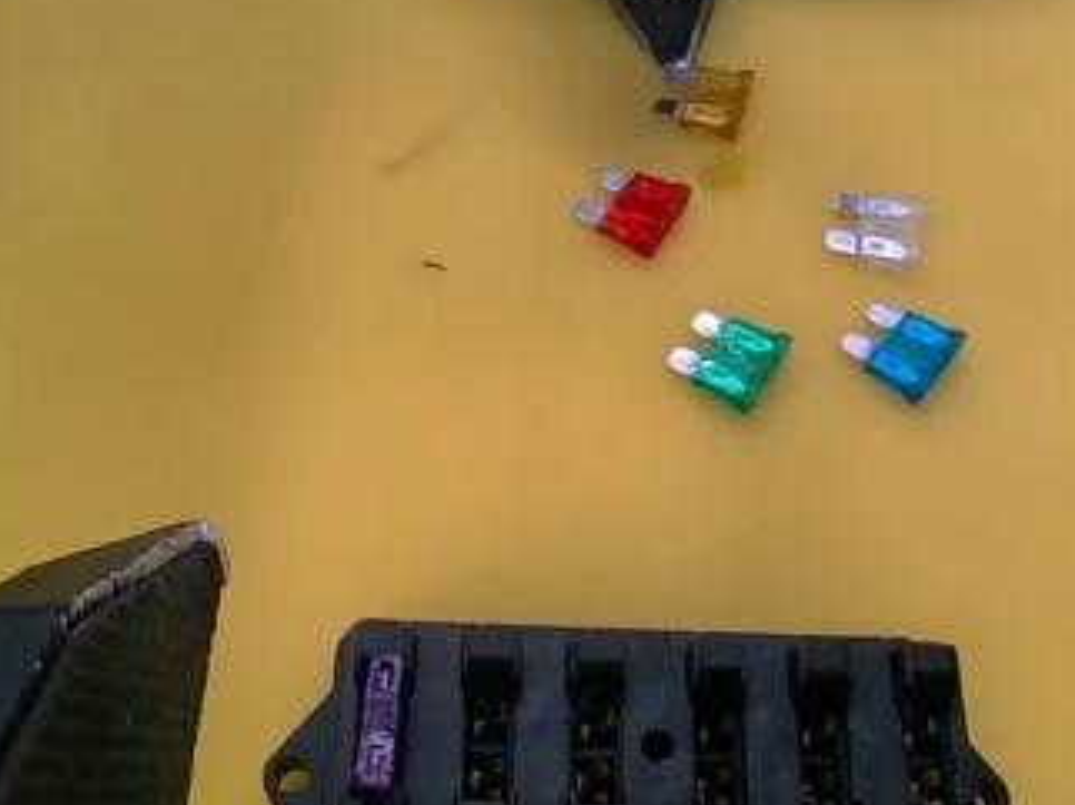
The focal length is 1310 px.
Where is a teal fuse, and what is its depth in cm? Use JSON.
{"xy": [913, 355], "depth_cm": 24.7}
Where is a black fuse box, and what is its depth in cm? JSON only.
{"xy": [505, 793], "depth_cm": 18.0}
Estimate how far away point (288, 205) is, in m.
0.26
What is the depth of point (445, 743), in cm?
18.2
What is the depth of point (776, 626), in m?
0.22
